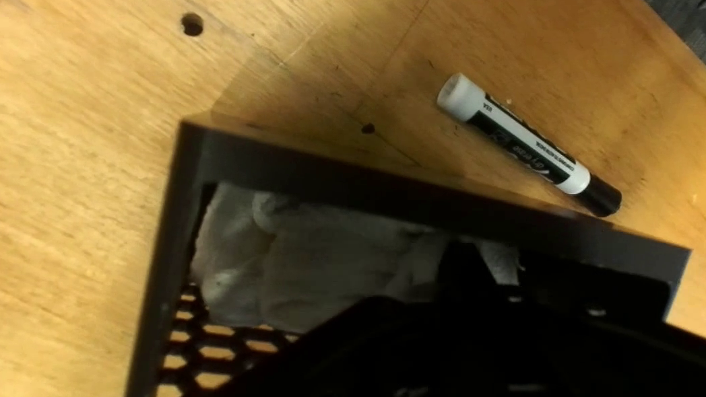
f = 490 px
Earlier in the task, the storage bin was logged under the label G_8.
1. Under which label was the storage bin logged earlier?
The storage bin was logged under the label G_8.
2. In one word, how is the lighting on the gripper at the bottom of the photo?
Dark
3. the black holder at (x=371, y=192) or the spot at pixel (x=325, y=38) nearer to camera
Checking the black holder at (x=371, y=192) against the spot at pixel (x=325, y=38), the one with less depth is the black holder at (x=371, y=192).
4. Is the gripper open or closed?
Hard to tell, too dark
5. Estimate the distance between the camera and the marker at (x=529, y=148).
The marker at (x=529, y=148) is at a depth of 0.244 m.
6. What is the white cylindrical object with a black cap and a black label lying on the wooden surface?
It is a marker pen.
